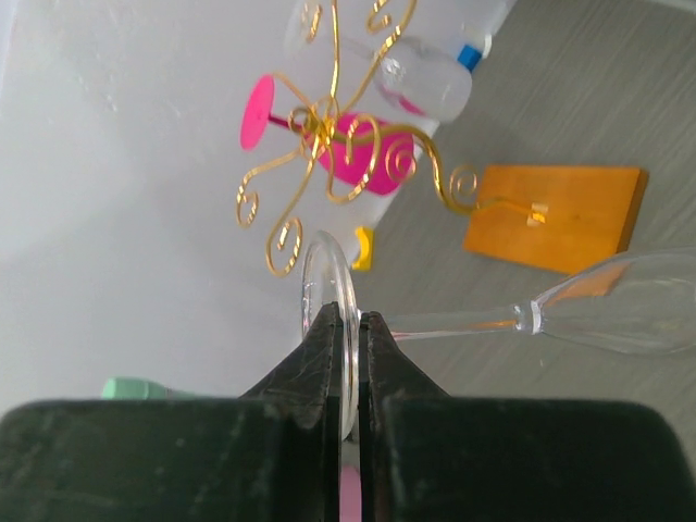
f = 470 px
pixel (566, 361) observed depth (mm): 502
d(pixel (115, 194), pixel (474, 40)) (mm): 600
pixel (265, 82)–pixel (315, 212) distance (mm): 402
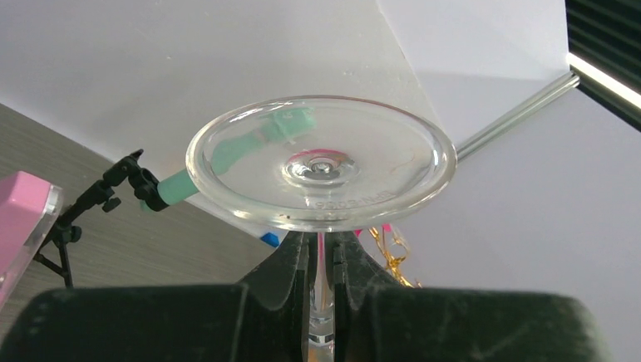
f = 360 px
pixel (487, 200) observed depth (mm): 939
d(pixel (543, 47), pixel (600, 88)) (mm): 1897
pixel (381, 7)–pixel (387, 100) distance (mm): 215
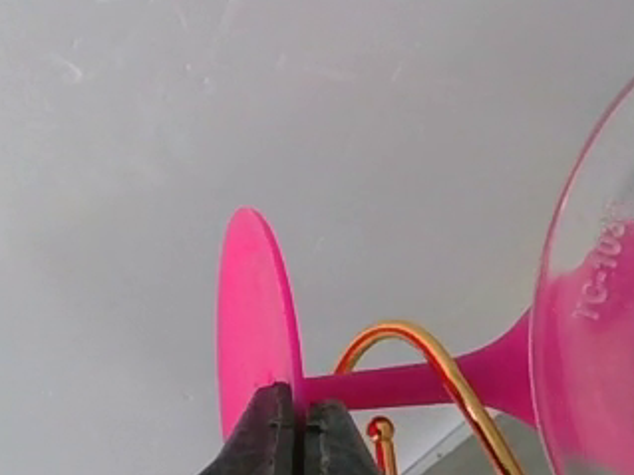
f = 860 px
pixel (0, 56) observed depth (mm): 377
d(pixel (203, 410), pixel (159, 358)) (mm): 82
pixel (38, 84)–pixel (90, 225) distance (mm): 101
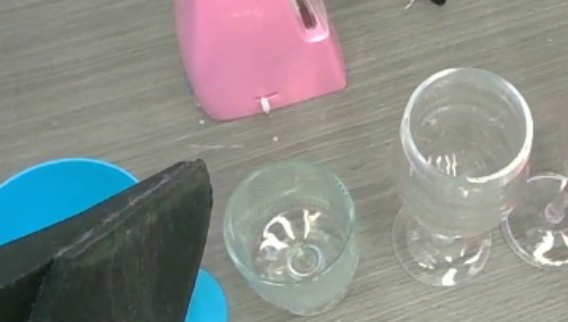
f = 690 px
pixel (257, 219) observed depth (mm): 385
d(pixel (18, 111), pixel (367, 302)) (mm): 290
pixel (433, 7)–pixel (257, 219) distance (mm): 249
